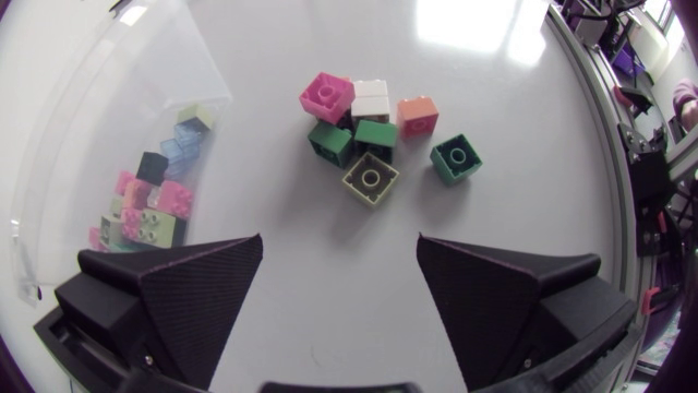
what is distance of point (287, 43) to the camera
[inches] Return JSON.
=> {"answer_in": 11.7}
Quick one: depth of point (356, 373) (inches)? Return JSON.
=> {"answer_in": 5.9}
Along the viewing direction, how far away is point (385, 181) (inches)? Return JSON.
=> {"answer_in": 7.5}
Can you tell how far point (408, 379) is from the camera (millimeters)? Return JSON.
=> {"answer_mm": 142}
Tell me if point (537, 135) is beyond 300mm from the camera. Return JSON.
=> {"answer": false}
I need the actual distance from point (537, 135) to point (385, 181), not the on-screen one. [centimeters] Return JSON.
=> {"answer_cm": 17.9}
